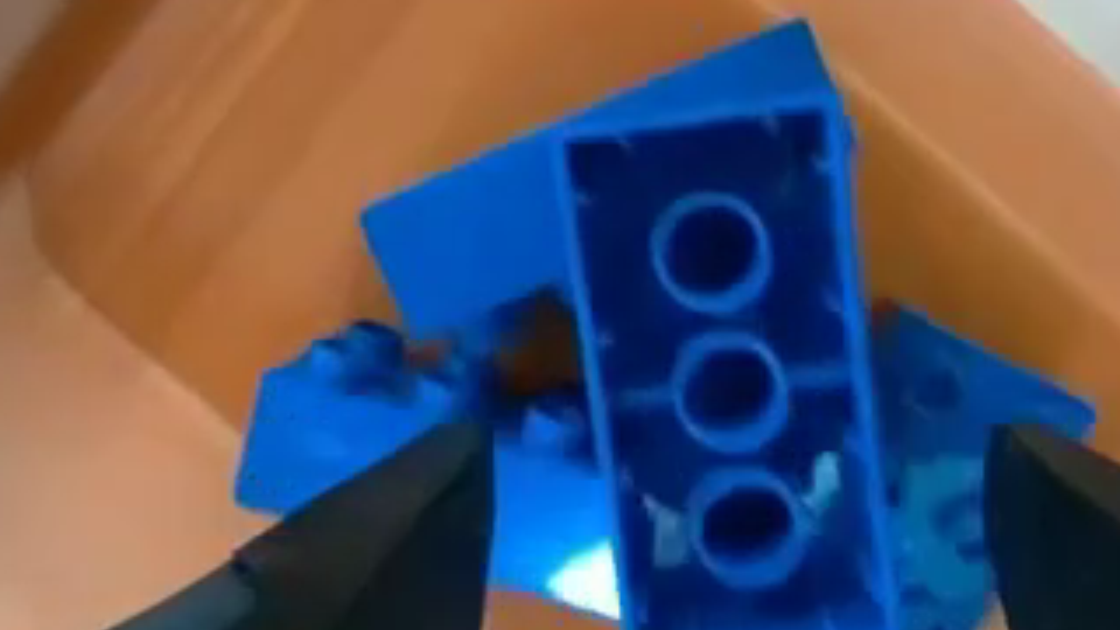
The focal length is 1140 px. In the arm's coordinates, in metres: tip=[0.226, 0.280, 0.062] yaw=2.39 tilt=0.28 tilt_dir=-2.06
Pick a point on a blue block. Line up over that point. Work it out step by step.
Blue block: pixel (719, 390)
Going straight down, the gripper lands at: (758, 435)
Error right in the image ≈ -0.004 m
Error up in the image ≈ 0.004 m
Image right, in the arm's axes = (cos(yaw), sin(yaw)) = (cos(2.39), sin(2.39)) = (-0.731, 0.683)
Image up, in the arm's axes = (-sin(yaw), cos(yaw)) = (-0.683, -0.731)
Move = error right × image right + error up × image up = -0.004 × (-0.731, 0.683) + 0.004 × (-0.683, -0.731) = (0.000, -0.006) m
Target = tip + move = (0.226, 0.280) + (0.000, -0.006) = (0.226, 0.274) m
Length of the move = √(0.000² + (-0.006)²) = 0.006 m
Lined up before the move (within 0.02 m)? 0.006 < 0.02, so yes
